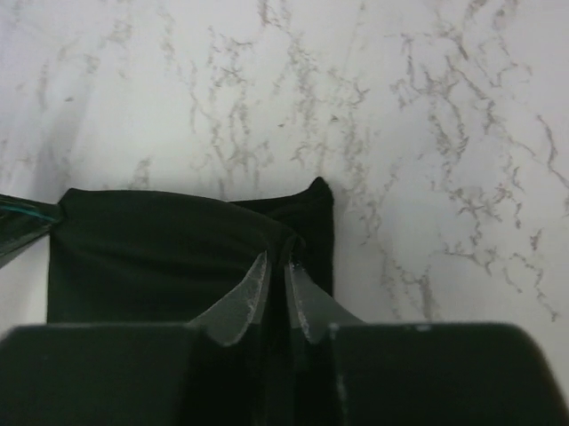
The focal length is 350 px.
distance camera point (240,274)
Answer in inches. 8.1 inches.
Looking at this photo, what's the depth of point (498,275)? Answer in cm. 16.3 centimeters.
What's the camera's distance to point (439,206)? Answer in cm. 18.1 centimeters.
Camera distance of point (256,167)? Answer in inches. 9.3 inches.
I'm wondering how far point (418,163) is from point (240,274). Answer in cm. 12.0 centimeters.
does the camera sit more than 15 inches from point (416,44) Nope.
